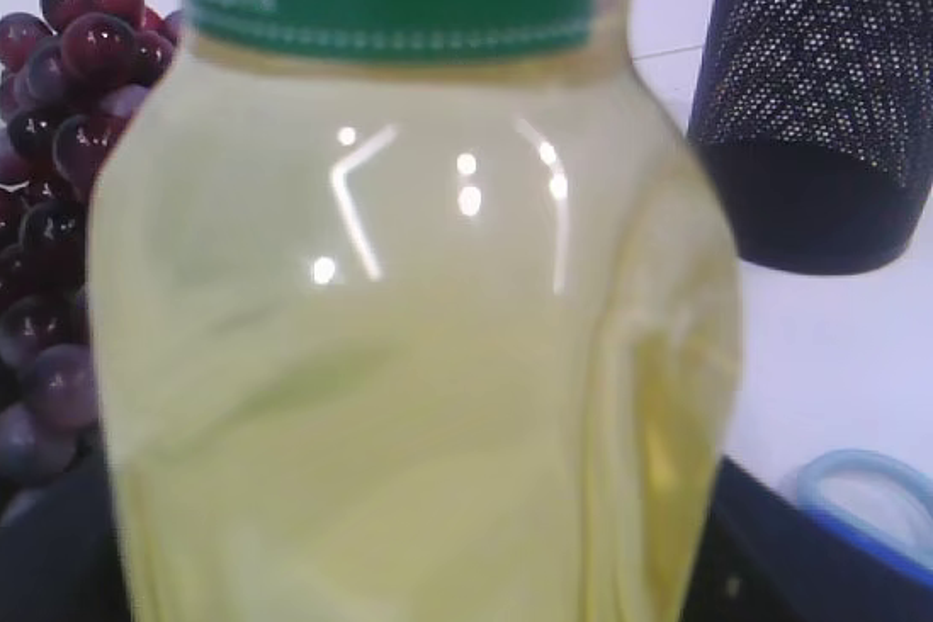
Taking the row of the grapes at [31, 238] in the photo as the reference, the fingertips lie below it.
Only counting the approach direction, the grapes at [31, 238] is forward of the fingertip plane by 8.6 centimeters.
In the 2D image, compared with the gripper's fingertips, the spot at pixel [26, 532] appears lower.
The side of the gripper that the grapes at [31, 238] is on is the left.
